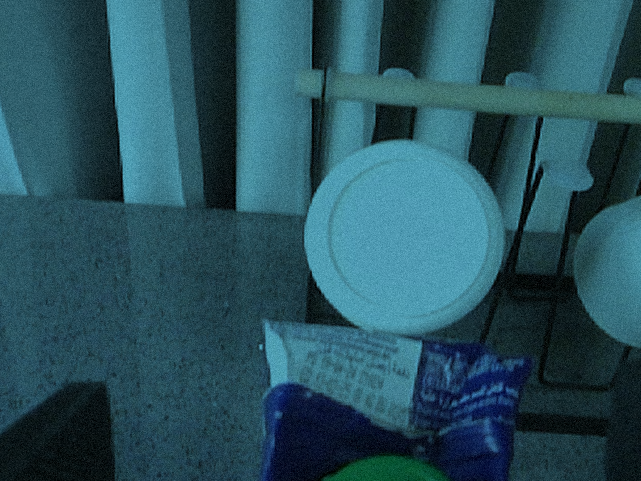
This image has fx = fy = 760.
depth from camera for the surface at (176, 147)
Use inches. 21.6 inches
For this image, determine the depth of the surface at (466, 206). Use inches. 12.5 inches
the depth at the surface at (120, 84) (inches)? 20.8 inches
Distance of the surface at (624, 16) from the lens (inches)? 18.2 inches
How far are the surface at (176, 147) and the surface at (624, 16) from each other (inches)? 12.3 inches
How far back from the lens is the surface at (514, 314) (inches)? 19.3 inches
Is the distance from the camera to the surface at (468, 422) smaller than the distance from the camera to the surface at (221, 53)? yes
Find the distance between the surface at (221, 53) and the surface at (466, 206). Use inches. 10.7 inches
